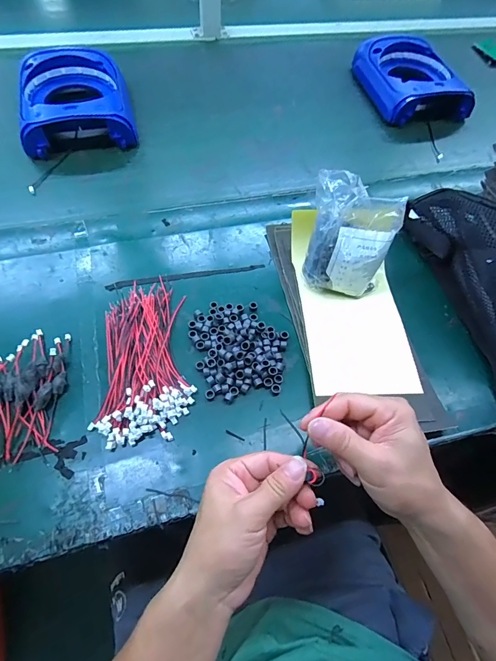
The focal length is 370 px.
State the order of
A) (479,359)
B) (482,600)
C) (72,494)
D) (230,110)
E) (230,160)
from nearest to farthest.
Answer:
(482,600), (72,494), (479,359), (230,160), (230,110)

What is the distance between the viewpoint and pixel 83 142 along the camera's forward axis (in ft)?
1.90

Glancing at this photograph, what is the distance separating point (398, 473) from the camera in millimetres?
254

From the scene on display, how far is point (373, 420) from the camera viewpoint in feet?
0.92

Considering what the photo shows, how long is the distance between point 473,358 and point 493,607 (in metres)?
0.25

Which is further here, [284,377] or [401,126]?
[401,126]

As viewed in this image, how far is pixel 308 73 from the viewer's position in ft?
2.36

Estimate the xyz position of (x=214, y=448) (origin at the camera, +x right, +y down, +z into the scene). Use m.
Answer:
(-0.033, 0.117, 0.363)

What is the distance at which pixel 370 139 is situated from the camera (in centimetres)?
65.6

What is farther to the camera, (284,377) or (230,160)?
(230,160)

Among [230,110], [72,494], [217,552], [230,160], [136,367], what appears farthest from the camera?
[230,110]

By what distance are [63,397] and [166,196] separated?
32.0 centimetres

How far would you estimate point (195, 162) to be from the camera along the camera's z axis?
0.59 meters

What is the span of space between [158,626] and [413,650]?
304 millimetres

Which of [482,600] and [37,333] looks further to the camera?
[37,333]

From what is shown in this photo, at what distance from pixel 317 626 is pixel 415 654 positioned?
4.22 inches

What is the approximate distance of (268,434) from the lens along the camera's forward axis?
1.221ft

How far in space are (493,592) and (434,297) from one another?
1.053ft

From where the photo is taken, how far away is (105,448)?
13.93 inches

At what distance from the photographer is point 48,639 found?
34.31 inches

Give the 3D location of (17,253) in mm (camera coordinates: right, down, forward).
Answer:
(-294, -98, 467)

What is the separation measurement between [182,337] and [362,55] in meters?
0.68

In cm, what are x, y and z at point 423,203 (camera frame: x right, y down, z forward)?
(23.7, -17.2, 49.4)
